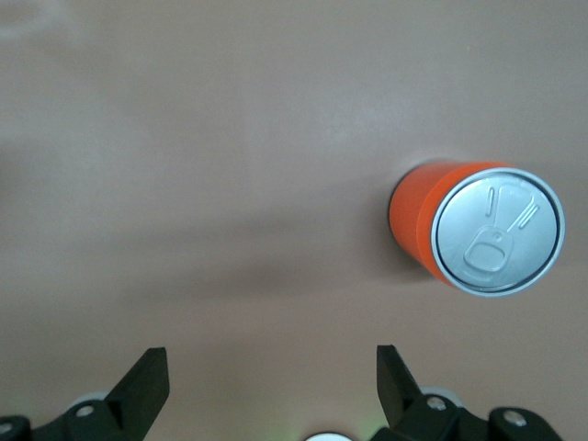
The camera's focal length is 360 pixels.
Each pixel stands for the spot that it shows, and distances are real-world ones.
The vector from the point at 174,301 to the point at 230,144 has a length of 0.323m.
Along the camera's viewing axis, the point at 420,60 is 0.595m out.
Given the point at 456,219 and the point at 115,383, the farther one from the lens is the point at 115,383.
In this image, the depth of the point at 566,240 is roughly 0.637m.
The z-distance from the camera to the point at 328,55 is 0.600m.
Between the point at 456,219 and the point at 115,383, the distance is 0.726m.
